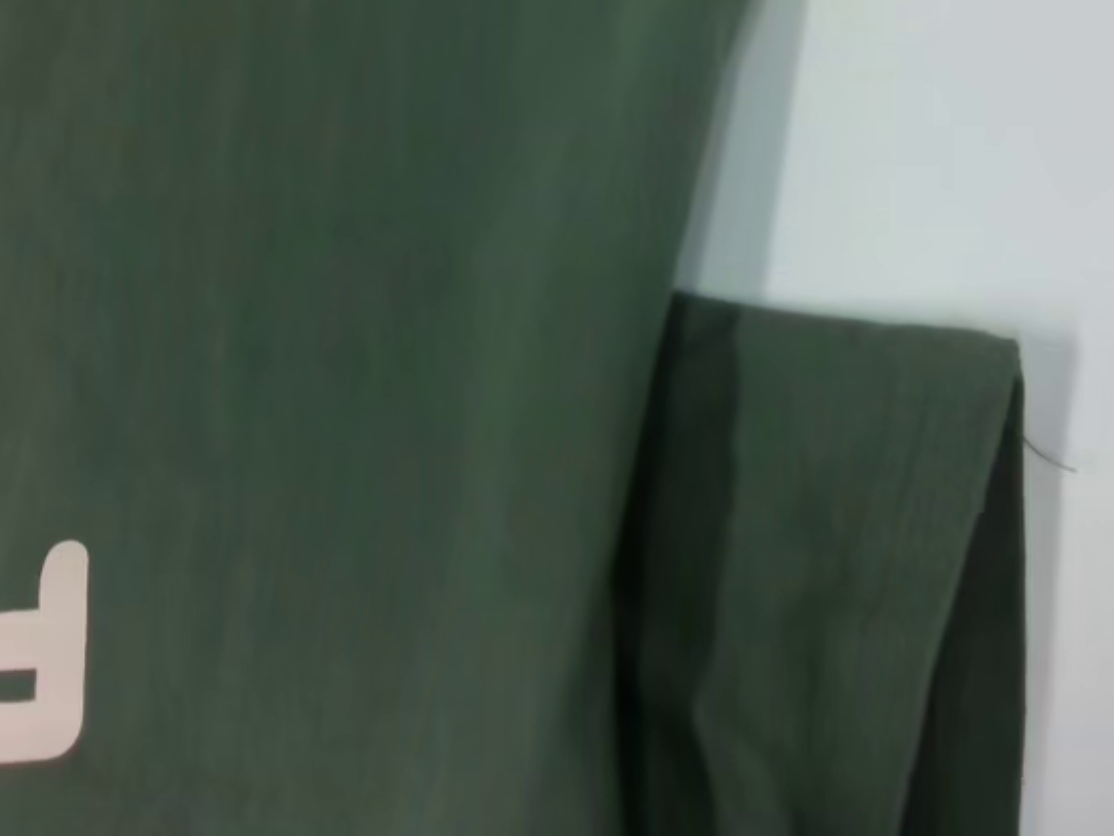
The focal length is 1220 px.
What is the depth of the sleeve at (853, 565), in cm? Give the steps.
Real span ≈ 6.7 cm
Edge pixels: (620, 565), (1022, 565)
Apparent span = 1022 - 620 = 402 px
Distance = focal length × real span / apparent span = 1220 × 6.7 / 402 = 20.3 cm
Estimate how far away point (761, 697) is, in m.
0.21
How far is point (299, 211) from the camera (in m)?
0.28
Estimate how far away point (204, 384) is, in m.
0.27
